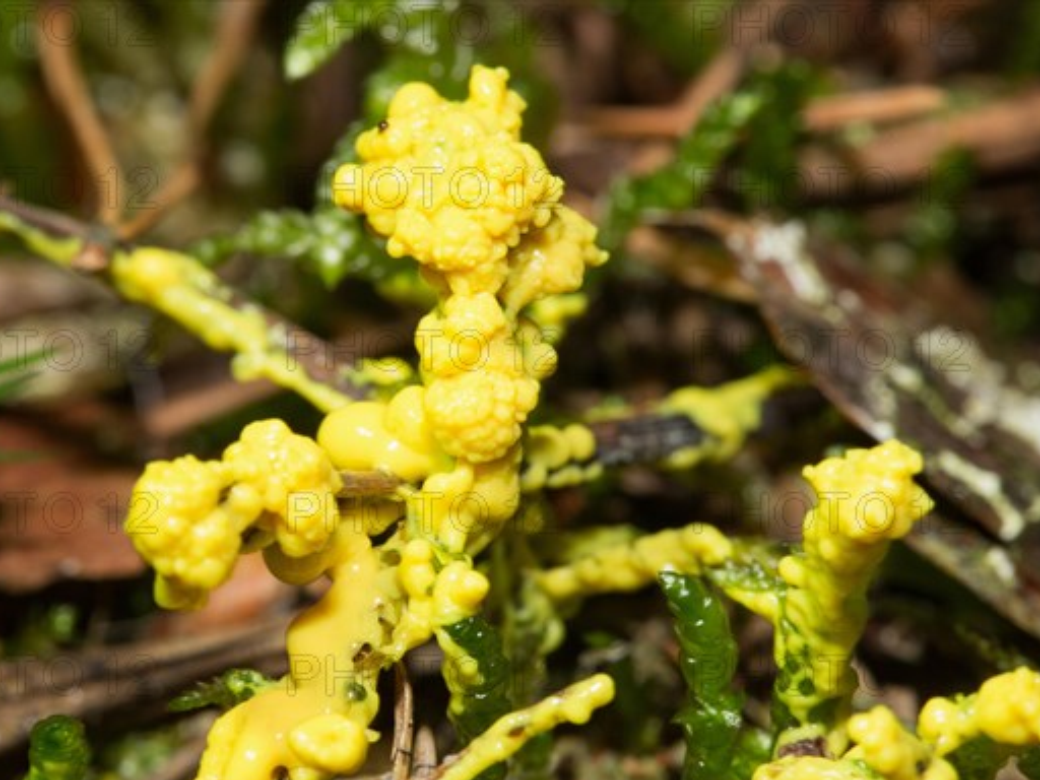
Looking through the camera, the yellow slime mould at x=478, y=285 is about 72 mm away.
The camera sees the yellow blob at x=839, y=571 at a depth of 71 mm.
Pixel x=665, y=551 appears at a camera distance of 79 mm.
